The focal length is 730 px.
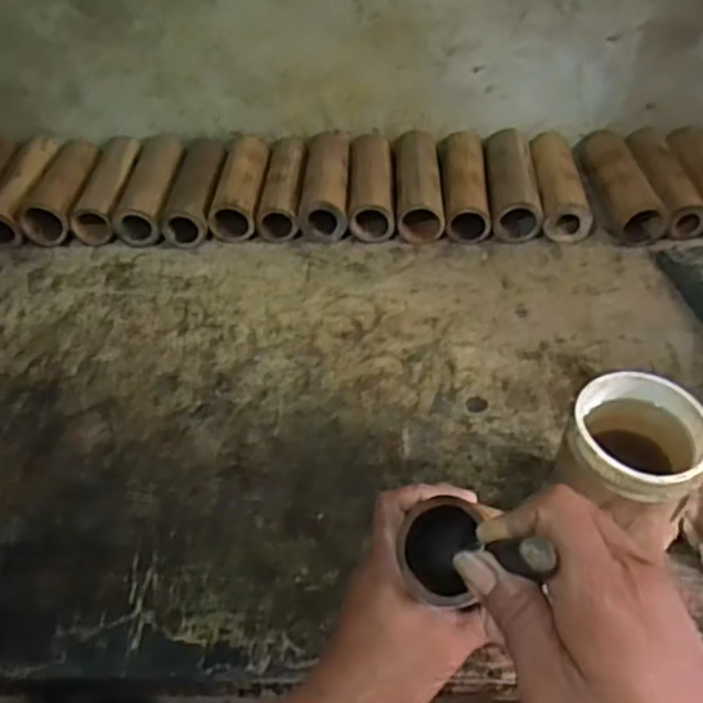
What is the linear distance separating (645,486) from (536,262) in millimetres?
398

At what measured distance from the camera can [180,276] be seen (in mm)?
845

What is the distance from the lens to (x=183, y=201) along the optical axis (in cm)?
86.5

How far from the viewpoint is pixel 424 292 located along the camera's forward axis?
809mm

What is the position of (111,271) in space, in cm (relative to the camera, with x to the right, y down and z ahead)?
(-28.0, -9.4, 85.0)

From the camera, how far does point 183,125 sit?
97.3 centimetres

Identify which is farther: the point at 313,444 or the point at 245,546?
the point at 313,444

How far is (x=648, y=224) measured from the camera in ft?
2.80

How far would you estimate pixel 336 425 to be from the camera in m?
0.68

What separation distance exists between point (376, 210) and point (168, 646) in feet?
1.69

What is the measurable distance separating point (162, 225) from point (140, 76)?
8.80 inches

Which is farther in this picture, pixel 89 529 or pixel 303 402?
pixel 303 402

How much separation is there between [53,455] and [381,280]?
15.29 inches

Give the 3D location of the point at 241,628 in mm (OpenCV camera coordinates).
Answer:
(-83, 209, 549)

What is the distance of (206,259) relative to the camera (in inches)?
34.32

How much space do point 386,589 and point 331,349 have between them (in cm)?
36.1

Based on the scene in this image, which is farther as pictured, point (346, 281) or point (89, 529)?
point (346, 281)

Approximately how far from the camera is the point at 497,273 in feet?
2.72

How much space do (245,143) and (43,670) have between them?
66.4 centimetres

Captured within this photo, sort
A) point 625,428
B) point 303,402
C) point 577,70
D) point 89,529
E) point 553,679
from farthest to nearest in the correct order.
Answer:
point 577,70, point 303,402, point 89,529, point 625,428, point 553,679

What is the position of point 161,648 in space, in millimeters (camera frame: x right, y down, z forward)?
(-142, 222, 544)

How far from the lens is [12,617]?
56.7 centimetres

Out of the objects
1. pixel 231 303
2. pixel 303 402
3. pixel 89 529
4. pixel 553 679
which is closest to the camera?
pixel 553 679
